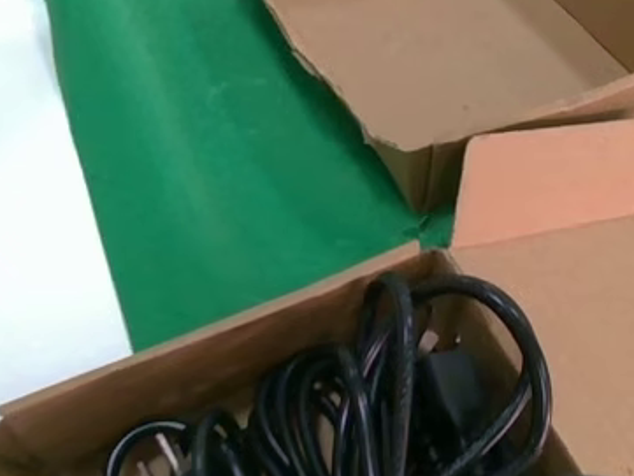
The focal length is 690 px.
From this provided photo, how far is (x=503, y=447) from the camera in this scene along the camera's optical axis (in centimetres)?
23.8

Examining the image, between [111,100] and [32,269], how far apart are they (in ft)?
0.384

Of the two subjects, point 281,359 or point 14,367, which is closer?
point 281,359

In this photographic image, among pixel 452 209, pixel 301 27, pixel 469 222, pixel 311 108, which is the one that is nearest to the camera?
pixel 469 222

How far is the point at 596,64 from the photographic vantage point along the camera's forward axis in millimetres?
434

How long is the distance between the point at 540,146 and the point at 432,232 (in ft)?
0.227

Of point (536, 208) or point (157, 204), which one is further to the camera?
point (157, 204)

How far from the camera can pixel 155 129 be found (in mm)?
410

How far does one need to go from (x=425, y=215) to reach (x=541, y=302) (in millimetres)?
100

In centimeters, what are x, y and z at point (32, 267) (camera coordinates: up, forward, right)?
(-1.6, 36.6, -14.6)

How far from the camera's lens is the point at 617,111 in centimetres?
35.6

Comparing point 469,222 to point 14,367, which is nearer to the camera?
point 469,222

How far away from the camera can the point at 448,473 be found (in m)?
0.225

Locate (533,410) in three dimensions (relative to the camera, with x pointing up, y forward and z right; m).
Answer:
(-0.060, 0.230, 0.075)

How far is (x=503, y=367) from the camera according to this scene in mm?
255

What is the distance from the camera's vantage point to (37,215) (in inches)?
15.27

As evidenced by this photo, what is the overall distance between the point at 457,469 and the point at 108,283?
0.210 metres

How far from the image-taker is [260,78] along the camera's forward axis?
436mm

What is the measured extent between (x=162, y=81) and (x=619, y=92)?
0.260 metres

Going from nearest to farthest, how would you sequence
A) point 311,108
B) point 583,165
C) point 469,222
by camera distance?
point 469,222
point 583,165
point 311,108

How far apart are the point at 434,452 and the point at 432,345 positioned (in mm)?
54

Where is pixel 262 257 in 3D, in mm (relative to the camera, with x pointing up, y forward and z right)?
(-10, 351, -27)

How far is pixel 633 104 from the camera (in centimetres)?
35.9
